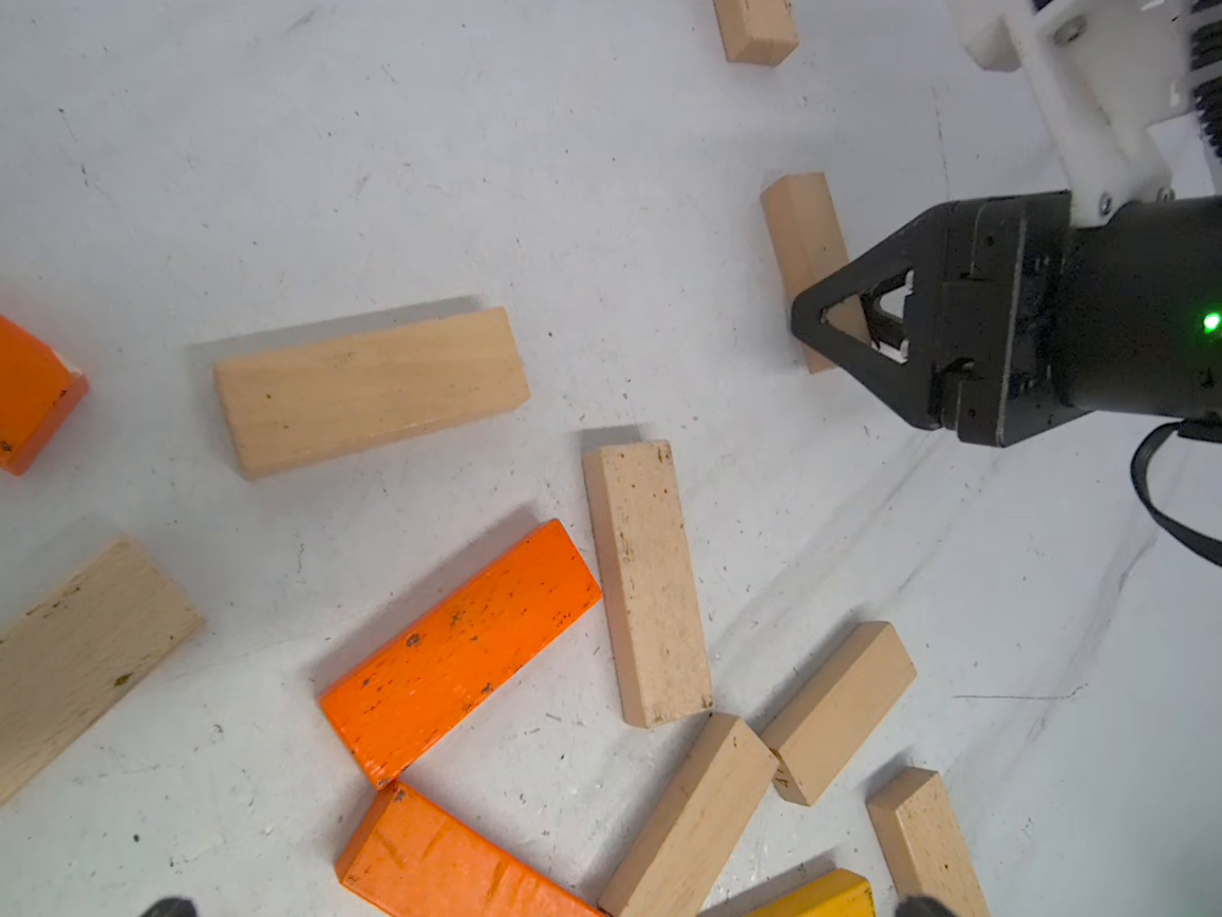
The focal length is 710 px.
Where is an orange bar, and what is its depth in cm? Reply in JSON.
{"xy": [427, 679], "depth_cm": 20.5}
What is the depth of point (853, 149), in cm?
32.5
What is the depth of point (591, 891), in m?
0.233
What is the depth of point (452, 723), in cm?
20.7
